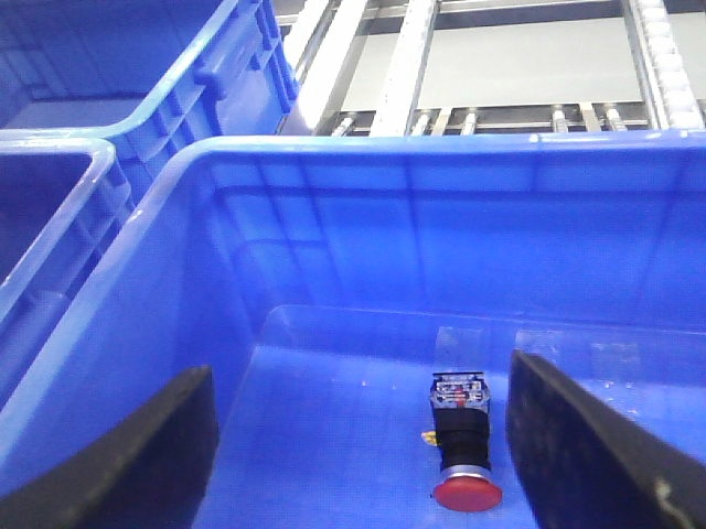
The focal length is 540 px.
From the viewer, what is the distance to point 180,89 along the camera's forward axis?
15.95 inches

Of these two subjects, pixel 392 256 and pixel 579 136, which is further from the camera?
pixel 392 256

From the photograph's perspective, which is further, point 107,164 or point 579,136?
point 107,164

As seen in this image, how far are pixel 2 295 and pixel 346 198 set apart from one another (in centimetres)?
18.4

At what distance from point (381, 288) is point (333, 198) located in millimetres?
87

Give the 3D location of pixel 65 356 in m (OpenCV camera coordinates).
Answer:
(-0.126, 0.045, 0.236)

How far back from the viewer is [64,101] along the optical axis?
2.454 feet

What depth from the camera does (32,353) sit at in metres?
0.267

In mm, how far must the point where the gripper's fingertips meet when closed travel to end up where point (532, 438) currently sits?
36

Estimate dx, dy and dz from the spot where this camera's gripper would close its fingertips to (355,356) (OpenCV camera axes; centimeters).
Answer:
(-0.2, 4.3, 27.1)

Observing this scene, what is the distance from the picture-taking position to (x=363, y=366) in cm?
38.2

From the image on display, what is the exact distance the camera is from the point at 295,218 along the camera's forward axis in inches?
13.82

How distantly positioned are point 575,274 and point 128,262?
25.7 cm

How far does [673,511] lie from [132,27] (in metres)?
0.716

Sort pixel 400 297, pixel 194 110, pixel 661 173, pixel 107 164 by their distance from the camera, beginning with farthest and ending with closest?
pixel 194 110 > pixel 400 297 > pixel 107 164 > pixel 661 173

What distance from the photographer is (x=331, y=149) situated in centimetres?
30.3

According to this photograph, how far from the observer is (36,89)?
74.3 centimetres

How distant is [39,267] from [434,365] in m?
0.245

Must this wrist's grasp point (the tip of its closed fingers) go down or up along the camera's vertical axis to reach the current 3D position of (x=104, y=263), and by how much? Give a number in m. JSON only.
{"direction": "up", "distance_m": 0.026}

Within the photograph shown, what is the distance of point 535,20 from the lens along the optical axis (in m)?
0.863

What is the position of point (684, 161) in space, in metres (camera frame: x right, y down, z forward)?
(0.157, -0.044, 0.261)

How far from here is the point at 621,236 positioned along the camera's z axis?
304 mm

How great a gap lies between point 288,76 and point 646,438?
1.926 feet

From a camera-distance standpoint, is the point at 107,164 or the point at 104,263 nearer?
the point at 104,263

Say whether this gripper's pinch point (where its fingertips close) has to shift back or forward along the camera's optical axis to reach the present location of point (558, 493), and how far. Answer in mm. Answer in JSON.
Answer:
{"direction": "back", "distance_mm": 24}

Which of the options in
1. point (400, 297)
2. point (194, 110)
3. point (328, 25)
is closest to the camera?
point (400, 297)

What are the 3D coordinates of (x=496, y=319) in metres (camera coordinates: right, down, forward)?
(0.099, 0.047, 0.383)
